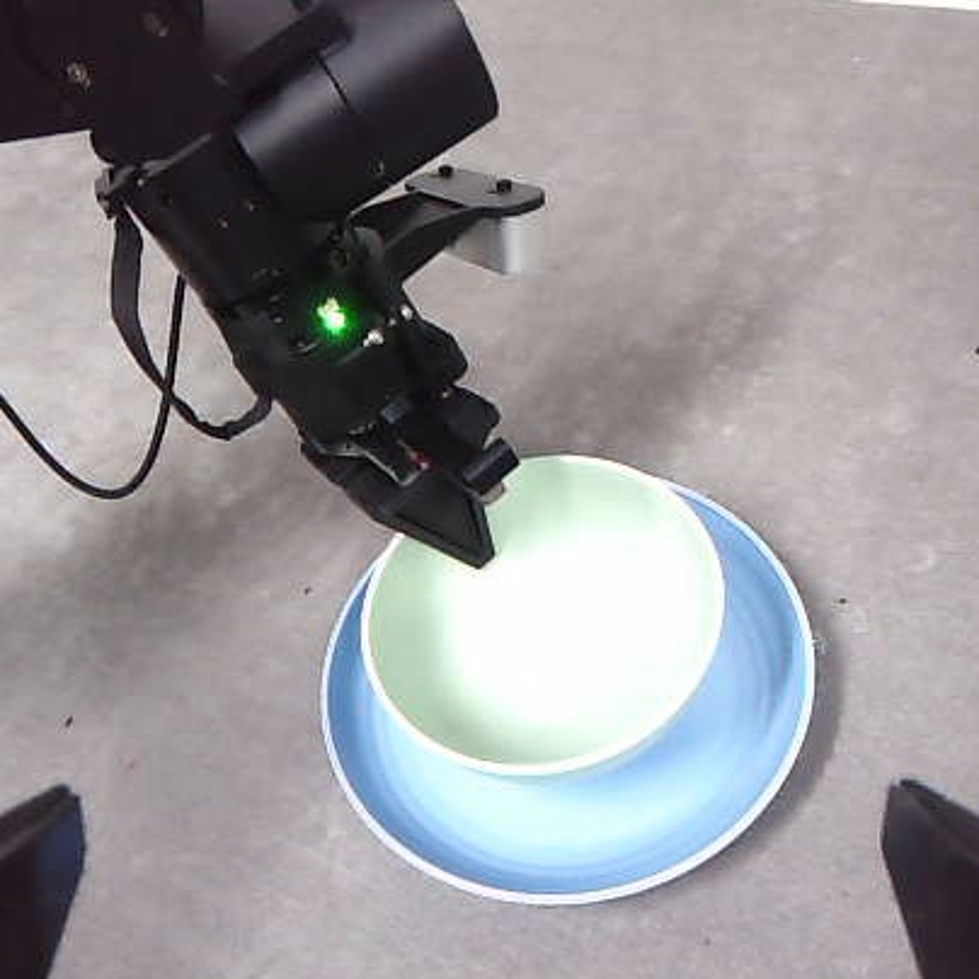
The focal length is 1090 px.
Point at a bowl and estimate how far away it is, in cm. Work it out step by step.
Pixel: (536, 619)
Edge pixels: (395, 716), (704, 531)
Apparent size = sqrt((704 - 395)^2 + (716 - 531)^2) = 360 px
True size: about 13.7 cm
Depth = focal length * true size / apparent size = 1090 * 13.7 / 360 = 41.5 cm
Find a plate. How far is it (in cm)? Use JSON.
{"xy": [730, 754], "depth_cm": 42.7}
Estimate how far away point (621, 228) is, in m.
0.63
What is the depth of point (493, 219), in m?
0.36
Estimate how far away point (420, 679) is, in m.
0.43
